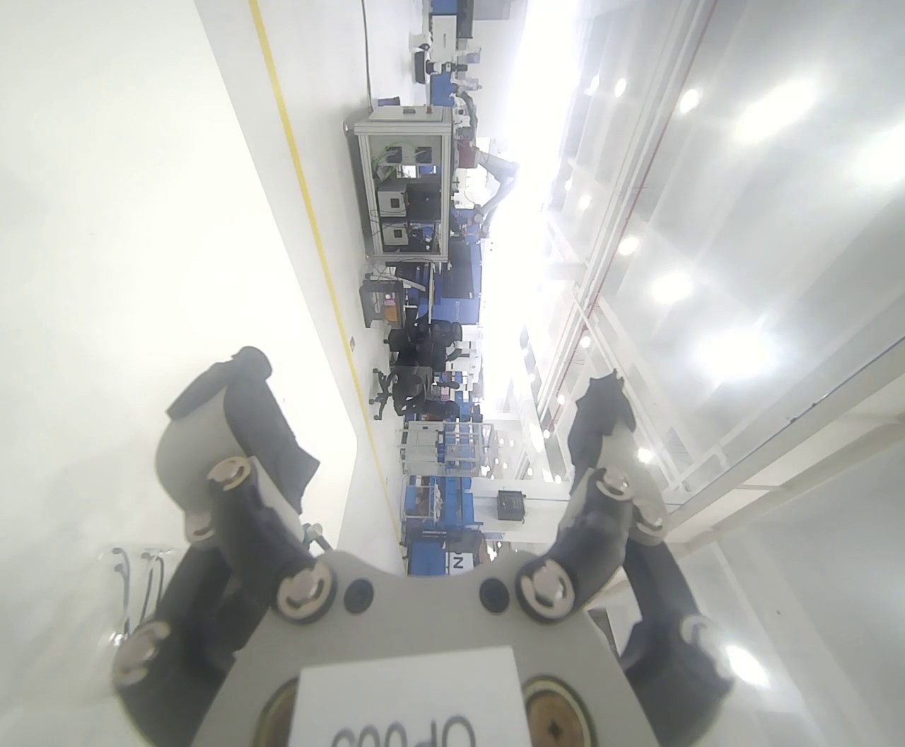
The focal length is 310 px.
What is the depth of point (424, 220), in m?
3.100
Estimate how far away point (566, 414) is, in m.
6.613
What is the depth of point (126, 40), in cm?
25.0
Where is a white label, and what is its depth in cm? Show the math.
Position in the image: (457, 699)
Edge pixels: (297, 696), (522, 696)
Span in the image = 522 − 297 = 225 px
Actual span ≈ 3.8 cm
Distance = focal length × actual span / span in the image = 310 × 3.8 / 225 = 5.2 cm
